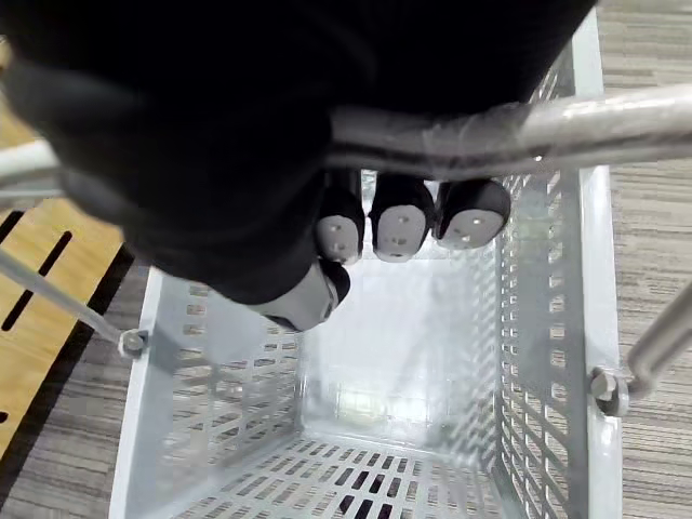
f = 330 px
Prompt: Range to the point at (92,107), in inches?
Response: 1.7 inches

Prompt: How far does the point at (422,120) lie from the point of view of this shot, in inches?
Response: 2.5 inches

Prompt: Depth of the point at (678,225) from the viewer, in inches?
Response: 20.6 inches

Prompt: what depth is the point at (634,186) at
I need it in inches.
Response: 22.4 inches

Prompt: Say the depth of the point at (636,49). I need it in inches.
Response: 24.5 inches

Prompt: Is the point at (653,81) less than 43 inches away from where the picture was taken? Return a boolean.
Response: True

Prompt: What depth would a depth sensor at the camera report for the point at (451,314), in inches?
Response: 13.9 inches

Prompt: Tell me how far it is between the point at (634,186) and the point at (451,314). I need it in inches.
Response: 19.4 inches

